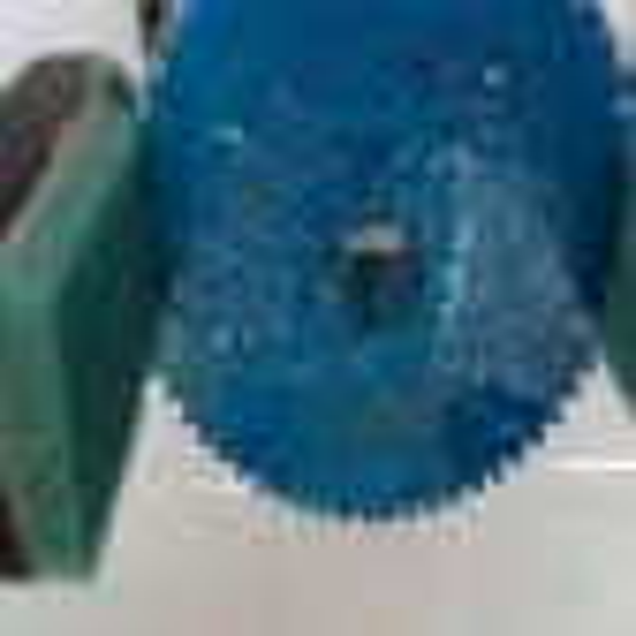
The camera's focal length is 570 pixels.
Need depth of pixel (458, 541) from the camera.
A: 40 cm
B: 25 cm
A: 40 cm
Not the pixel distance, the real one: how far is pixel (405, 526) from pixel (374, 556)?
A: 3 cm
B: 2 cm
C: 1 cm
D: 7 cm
A: 3 cm
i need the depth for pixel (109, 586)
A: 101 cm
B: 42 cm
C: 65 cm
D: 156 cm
B: 42 cm
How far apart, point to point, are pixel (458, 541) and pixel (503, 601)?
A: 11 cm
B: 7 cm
B: 7 cm
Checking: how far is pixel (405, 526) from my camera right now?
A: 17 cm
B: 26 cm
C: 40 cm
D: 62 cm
C: 40 cm
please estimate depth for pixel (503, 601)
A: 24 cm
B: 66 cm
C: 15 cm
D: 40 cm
D: 40 cm
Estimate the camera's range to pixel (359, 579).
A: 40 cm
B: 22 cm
A: 40 cm
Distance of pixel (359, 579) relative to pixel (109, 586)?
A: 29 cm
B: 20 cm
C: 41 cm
B: 20 cm
